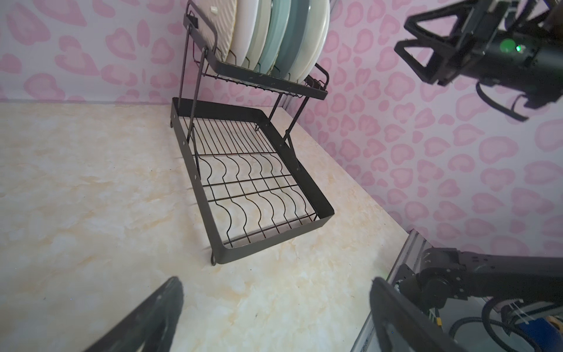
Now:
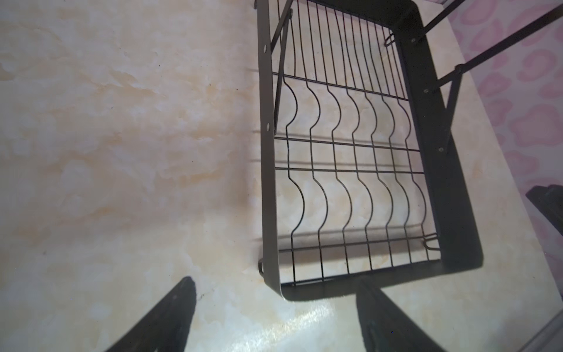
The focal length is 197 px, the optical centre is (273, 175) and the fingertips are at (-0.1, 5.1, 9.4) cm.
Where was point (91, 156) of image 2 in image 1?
[73, 228]
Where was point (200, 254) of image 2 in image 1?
[168, 267]
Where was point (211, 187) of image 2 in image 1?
[166, 226]
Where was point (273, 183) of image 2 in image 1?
[209, 210]
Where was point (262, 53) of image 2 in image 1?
[183, 146]
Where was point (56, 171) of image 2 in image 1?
[46, 243]
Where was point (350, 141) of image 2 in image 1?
[249, 179]
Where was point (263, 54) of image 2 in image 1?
[183, 146]
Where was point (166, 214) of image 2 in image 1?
[137, 249]
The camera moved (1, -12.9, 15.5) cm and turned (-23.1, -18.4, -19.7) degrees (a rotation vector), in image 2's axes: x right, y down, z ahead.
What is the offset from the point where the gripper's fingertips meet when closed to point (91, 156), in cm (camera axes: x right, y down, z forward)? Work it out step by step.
Same point in image 1: (73, 228)
Lens distortion: small
With the camera's turn undone = (73, 228) rotated by (23.1, 18.4, 19.7) degrees = (175, 97)
Parallax in x = 175 - 91 = 84 px
Pixels from centre = 175 - 273 = -98 px
Depth = (focal length × move right - pixels from centre × move ahead) / parallax = (197 × 1 - (-98) × 15.5) / 84 = (197 - (-1519)) / 84 = 1716 / 84 = 20.4 cm
Right of the camera = (x - centre x) × depth / focal length = (91 - 273) × 20.4 / 197 = -18.8 cm
Down from the camera = (y - centre y) × depth / focal length = (156 - 175) × 20.4 / 197 = -2.0 cm
Offset = (right, down, depth) - fingertips = (-18.8, -2.0, 20.4) - (-0.1, 5.1, 9.4) = (-18.7, -7.1, 11.0) cm
Between the fingers? no
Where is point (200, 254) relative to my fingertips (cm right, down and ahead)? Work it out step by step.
Same point in image 1: (168, 267)
Lens distortion: small
With the camera's turn undone = (168, 267) rotated by (23.1, 18.4, 19.7) degrees = (235, 154)
Parallax in y = 154 - 254 = -100 px
Pixels from centre = 154 - 175 = -21 px
Depth = (focal length × move down - pixels from centre × move ahead) / parallax = (197 × (-12.9) - (-21) × 15.5) / (-100) = (-2541.3 - (-325.5)) / (-100) = -2215.8 / (-100) = 22.2 cm
Right of the camera ≈ -8.2 cm
Down from the camera ≈ 8.2 cm
Offset = (right, down, depth) - fingertips = (-8.2, 8.2, 22.2) - (-0.1, 5.1, 9.4) = (-8.1, 3.1, 12.8) cm
Between the fingers? no
